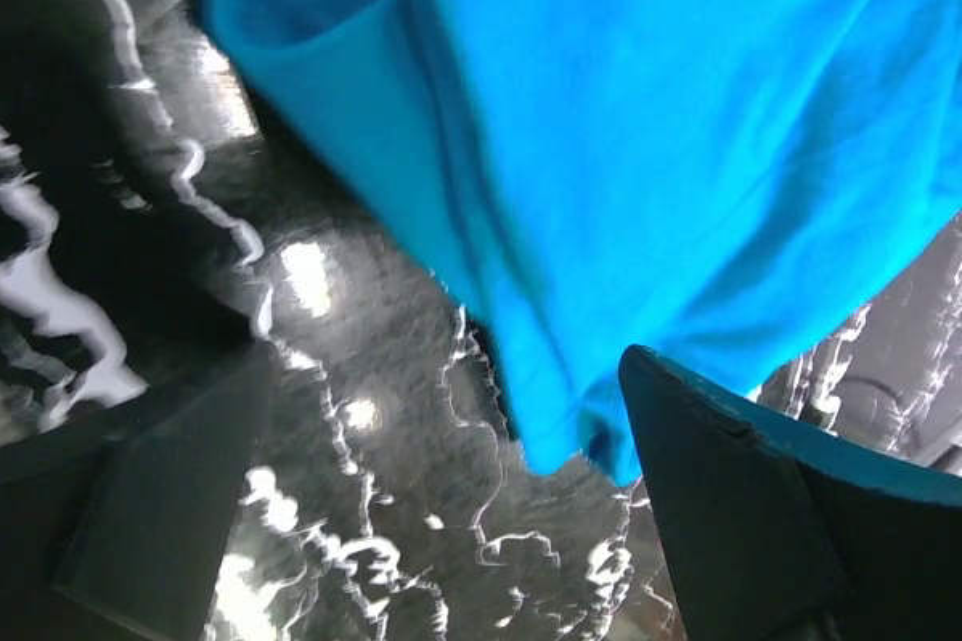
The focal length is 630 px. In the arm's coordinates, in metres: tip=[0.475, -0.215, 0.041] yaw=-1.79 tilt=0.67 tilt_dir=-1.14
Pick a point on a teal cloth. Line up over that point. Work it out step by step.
Teal cloth: pixel (649, 114)
Where the gripper would land: (394, 309)
Error right in the picture ~ 0.059 m
Error up in the picture ~ 0.050 m
Picture right, in the arm's axes = (cos(yaw), sin(yaw)) = (cos(-1.79), sin(-1.79)) = (-0.217, -0.976)
Picture up, in the arm's axes = (-sin(yaw), cos(yaw)) = (0.976, -0.217)
Move = error right * picture right + error up * picture up = 0.059 * (-0.217, -0.976) + 0.050 * (0.976, -0.217) = (0.036, -0.068) m
Target = tip + move = (0.475, -0.215) + (0.036, -0.068) = (0.511, -0.283) m
Length of the move = sqrt(0.036**2 + (-0.068)**2) = 0.077 m
Lined up before moving (within 0.02 m)? 0.077 >= 0.02, so no
